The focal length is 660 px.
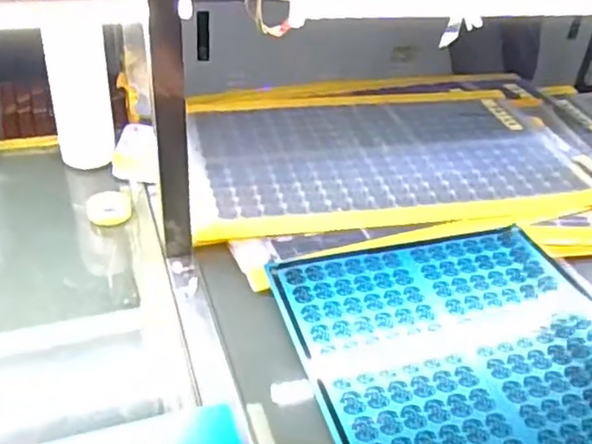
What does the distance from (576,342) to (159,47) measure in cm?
46.8

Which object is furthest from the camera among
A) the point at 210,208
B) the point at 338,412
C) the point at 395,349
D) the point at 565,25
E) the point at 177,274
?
the point at 565,25

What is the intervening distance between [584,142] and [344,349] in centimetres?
55.6

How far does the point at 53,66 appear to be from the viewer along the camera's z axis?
0.765m

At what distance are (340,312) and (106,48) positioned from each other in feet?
1.377

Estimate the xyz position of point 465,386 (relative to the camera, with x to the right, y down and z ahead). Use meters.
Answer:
(0.150, 0.145, 0.578)

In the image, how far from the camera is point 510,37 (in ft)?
6.197

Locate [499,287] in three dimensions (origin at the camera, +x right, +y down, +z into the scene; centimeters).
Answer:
(21.2, 6.8, 68.1)

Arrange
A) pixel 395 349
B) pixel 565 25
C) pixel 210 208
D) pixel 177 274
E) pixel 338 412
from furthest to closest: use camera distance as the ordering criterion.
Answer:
1. pixel 565 25
2. pixel 210 208
3. pixel 177 274
4. pixel 395 349
5. pixel 338 412

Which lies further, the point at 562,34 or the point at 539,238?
the point at 562,34

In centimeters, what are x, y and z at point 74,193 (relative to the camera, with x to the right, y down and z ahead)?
(-28.0, -3.6, 83.5)

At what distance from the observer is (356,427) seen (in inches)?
21.12

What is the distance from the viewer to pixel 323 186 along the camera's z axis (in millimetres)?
802

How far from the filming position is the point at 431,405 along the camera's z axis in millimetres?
559

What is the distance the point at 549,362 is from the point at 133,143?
1.808ft

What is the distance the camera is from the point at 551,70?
2152 mm

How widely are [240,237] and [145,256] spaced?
4.07 inches

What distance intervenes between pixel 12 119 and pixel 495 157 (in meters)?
0.631

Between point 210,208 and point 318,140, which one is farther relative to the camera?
point 318,140

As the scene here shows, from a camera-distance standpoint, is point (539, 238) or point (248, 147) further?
point (248, 147)

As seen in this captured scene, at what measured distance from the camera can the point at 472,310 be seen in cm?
65.3

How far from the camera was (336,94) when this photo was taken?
40.02 inches

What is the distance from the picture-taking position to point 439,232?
743 mm
